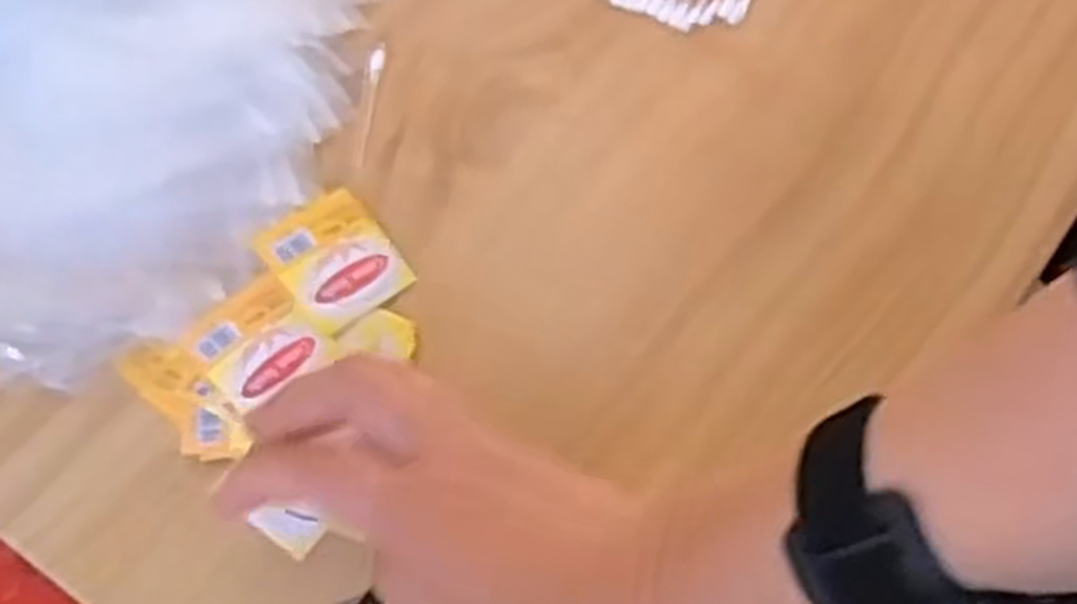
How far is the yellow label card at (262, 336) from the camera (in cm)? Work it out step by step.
Endpoints: (193, 391), (296, 297)
Real span ≈ 4.7 cm
Span in pixels = sqrt((296 - 193)^2 + (391 - 297)^2) = 139 px
Focal length ≈ 1250 px
Depth = focal length * real span / span in pixels = 1250 * 4.7 / 139 = 42.3 cm
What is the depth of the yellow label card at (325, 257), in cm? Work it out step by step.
Endpoints: (296, 209), (371, 314)
Real span ≈ 4.5 cm
Span in pixels = sqrt((371 - 296)^2 + (314 - 209)^2) = 129 px
Depth = focal length * real span / span in pixels = 1250 * 4.5 / 129 = 43.6 cm
